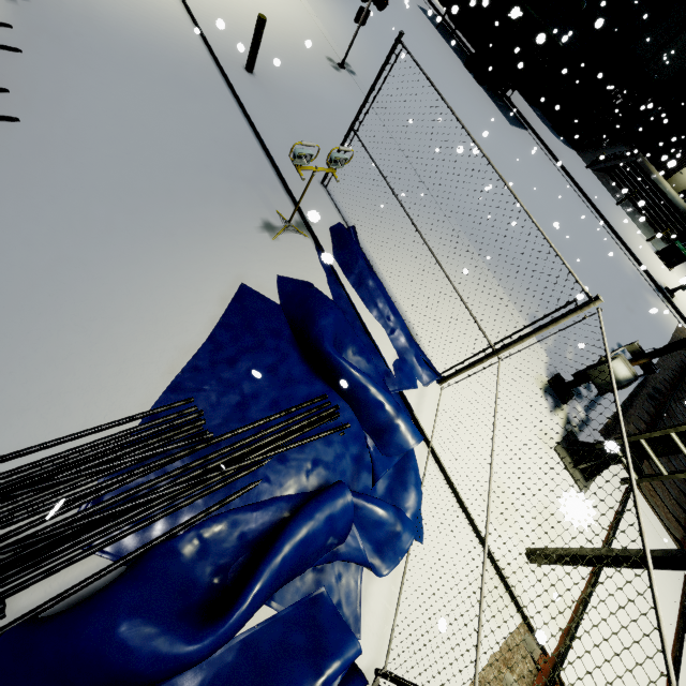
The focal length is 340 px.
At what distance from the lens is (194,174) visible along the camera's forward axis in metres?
6.40

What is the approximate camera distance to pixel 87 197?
516cm

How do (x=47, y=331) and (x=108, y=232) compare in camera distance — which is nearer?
(x=47, y=331)

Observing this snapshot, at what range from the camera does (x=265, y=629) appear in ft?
12.4

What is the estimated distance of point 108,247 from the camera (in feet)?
16.3

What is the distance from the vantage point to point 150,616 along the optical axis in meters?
3.06

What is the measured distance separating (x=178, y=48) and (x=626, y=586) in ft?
49.0

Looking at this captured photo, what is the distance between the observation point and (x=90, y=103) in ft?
19.7

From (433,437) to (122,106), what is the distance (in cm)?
828

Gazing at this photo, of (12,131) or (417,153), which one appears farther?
(417,153)

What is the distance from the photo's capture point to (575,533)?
6.71m

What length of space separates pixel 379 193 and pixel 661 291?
19.0 meters

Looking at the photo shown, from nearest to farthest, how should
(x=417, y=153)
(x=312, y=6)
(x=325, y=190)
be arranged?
1. (x=325, y=190)
2. (x=417, y=153)
3. (x=312, y=6)

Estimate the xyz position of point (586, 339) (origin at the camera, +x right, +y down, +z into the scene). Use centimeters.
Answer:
(830, -13, 1168)

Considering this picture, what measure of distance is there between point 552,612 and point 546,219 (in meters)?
15.0

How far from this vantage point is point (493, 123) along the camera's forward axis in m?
18.3

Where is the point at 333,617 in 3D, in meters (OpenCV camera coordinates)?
(-0.11, 3.25, 4.06)

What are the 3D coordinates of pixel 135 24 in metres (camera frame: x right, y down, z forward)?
(-4.58, -7.04, 7.57)

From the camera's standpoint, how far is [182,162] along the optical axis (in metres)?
6.40

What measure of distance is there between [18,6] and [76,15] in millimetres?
938

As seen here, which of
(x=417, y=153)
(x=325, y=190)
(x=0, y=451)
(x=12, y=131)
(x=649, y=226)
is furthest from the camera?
(x=649, y=226)

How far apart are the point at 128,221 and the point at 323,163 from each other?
15.9 ft

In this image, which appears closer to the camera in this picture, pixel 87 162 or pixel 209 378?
pixel 209 378
